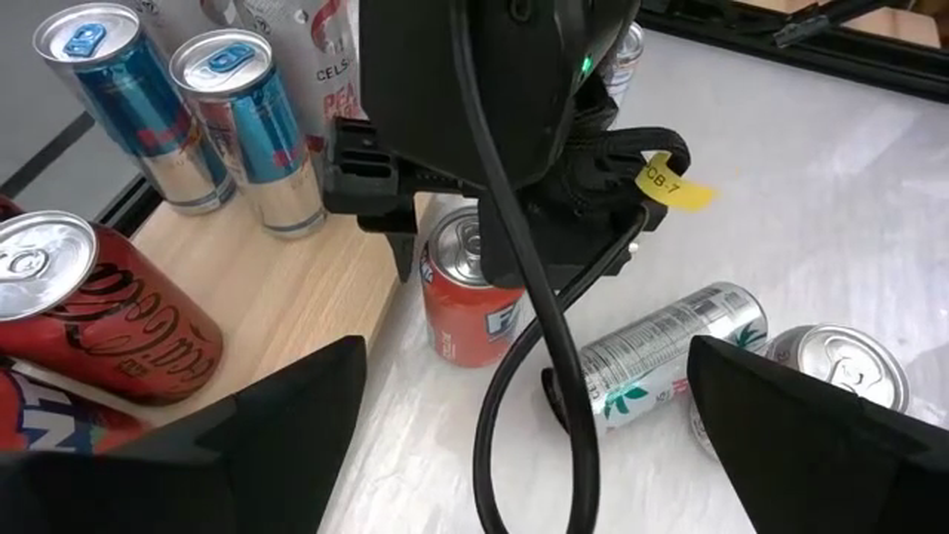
**Question:** Which of the red can located at (104, 324) or the silver cola can located at (304, 27) sits with a smaller gap to the image's upper border?
**Answer:** the silver cola can

**Question:** Which way should the silver cola can located at (304, 27) slide to get farther from the centre of the photo, left or right?
**Answer:** left

**Question:** Sweeping sideways from the photo's centre, which direction gets you to the edge without ever passing the slim can located at (226, 74), right or left?
**Answer:** right

**Question:** If the image were wrongly displayed as its mirror image, which way would one look from the silver cola can located at (304, 27) to find the red can located at (104, 324), right or left?
**Answer:** right

